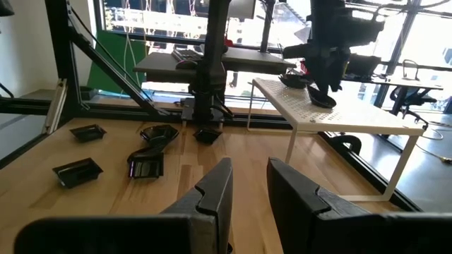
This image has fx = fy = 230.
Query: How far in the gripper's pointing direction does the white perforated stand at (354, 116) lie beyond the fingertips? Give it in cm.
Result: 29.1
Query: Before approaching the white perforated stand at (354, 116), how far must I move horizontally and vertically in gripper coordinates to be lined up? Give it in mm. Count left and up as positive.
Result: -208, -69
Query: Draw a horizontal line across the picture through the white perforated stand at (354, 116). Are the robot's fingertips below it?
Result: yes
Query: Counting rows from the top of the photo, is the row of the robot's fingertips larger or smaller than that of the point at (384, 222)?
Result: smaller
